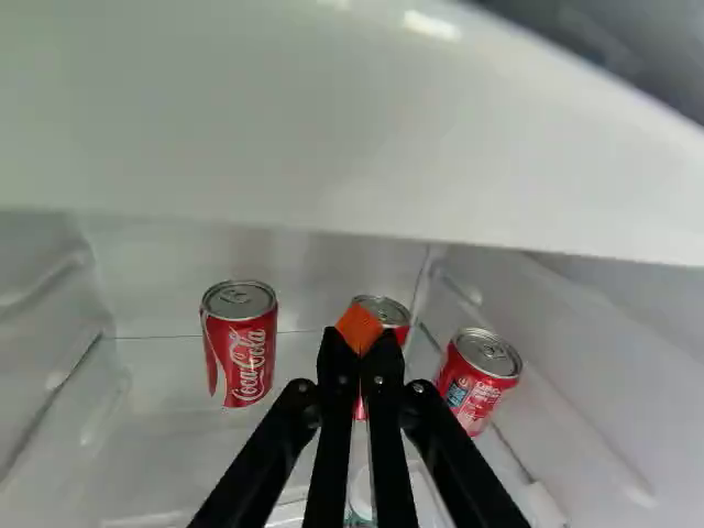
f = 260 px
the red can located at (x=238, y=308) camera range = 8 inches
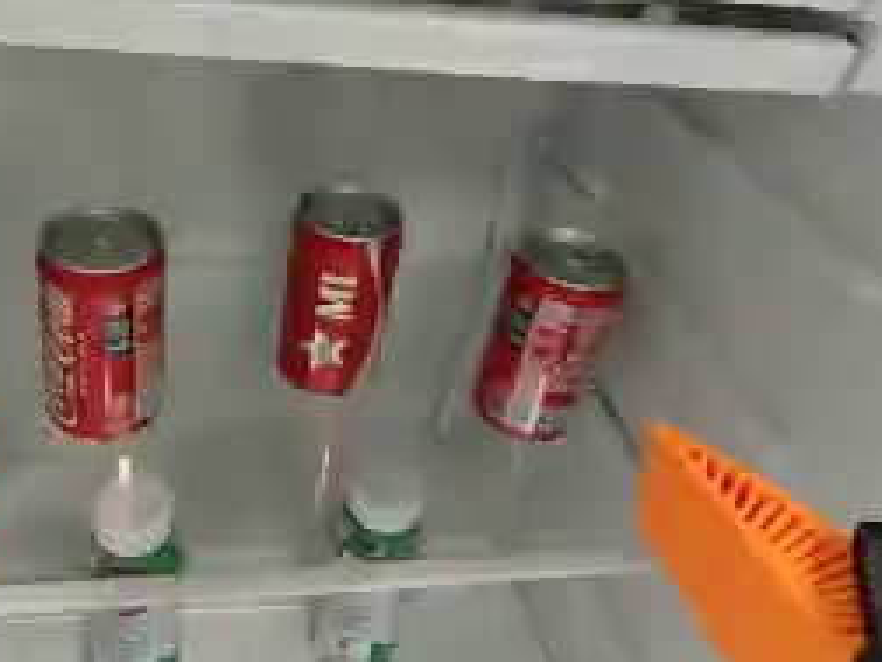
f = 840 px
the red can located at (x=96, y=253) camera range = 14 inches
